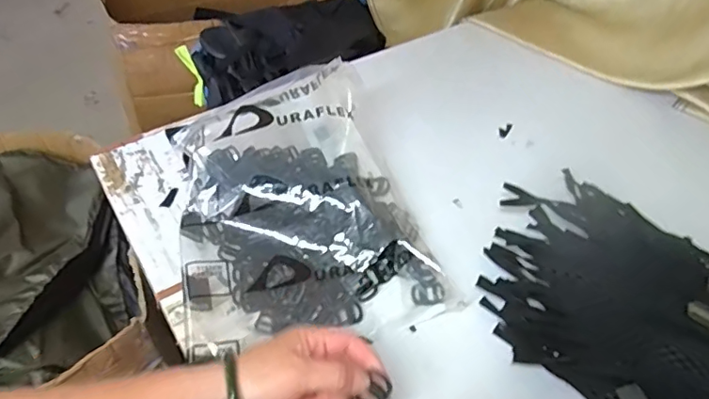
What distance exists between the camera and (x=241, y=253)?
24.05 inches

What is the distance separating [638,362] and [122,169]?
2.076 feet

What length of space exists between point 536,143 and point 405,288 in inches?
12.79

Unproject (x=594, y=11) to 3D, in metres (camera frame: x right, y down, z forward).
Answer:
(0.432, -0.338, 0.961)

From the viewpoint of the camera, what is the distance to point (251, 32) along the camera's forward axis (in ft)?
3.56

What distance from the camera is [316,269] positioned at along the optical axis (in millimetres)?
577

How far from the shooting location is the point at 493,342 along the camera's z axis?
552mm

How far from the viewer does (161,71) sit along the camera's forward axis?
4.202ft

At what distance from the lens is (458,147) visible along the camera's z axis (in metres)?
0.76

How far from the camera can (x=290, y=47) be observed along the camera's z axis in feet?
3.47

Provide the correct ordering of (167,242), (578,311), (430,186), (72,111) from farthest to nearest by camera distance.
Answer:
(72,111) → (430,186) → (167,242) → (578,311)

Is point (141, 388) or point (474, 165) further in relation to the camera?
point (474, 165)

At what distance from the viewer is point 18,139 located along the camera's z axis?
1.05 meters

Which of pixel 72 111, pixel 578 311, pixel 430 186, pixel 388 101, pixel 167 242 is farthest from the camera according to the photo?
pixel 72 111

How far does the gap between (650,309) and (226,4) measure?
160.7 cm

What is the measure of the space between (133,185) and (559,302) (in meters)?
0.53

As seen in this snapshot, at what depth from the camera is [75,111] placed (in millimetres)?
1873

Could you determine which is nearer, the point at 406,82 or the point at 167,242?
the point at 167,242

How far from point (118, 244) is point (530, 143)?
76.3cm

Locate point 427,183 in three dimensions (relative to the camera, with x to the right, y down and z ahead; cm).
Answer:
(9.6, -2.2, 70.2)

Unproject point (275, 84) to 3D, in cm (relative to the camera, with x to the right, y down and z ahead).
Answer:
(-9.6, -14.0, 65.0)

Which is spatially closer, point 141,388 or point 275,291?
point 141,388

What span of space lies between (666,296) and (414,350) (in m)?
0.25
